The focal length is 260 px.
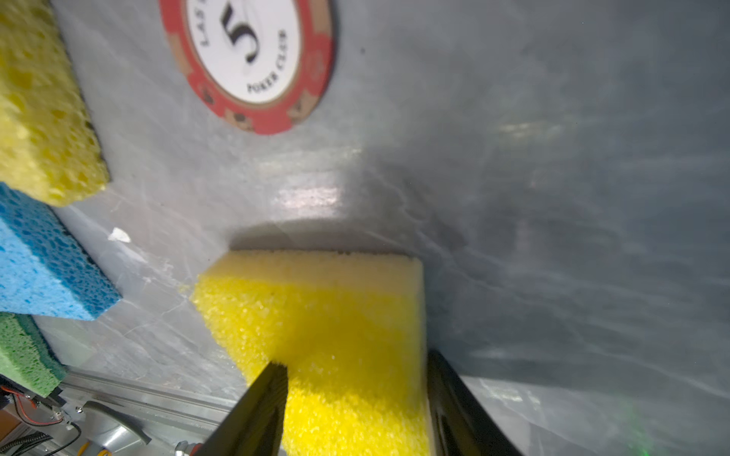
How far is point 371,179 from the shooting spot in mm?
66

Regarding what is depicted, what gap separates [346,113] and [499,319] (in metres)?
0.071

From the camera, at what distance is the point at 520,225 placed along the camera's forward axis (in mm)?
61

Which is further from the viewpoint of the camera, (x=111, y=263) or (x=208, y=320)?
(x=111, y=263)

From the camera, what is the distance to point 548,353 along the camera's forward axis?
7.9cm

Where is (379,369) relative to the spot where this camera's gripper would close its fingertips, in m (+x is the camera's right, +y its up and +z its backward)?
(0.007, 0.012, 0.024)

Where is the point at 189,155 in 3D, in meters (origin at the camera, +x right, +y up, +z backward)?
(-0.050, 0.018, -0.077)

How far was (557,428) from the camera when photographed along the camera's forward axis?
0.096 m

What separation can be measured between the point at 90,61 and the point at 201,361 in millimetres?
143

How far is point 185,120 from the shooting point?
2.80 inches

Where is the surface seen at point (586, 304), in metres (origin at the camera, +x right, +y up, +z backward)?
(0.061, -0.021, -0.067)

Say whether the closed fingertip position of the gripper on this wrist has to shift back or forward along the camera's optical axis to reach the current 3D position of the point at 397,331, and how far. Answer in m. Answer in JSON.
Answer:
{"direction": "back", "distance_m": 0.030}

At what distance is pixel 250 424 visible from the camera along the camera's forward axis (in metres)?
0.065

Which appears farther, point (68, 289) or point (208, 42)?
point (68, 289)

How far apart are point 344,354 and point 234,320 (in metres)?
0.035

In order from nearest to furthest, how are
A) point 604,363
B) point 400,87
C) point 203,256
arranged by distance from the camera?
point 400,87
point 604,363
point 203,256

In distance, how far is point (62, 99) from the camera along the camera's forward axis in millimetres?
72

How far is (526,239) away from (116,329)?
22.0 centimetres

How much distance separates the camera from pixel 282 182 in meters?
0.073

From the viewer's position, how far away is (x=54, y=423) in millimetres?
327

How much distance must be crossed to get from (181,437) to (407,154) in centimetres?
33.5

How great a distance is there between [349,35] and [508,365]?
4.01 inches

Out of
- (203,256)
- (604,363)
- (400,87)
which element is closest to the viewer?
(400,87)

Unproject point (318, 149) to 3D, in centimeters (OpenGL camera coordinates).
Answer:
(-1.0, 1.7, -6.5)

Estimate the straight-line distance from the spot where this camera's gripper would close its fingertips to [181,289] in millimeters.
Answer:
83

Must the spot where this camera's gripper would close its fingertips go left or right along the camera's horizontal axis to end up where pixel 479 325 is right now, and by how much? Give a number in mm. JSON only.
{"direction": "right", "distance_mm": 40}

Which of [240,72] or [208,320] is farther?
[208,320]
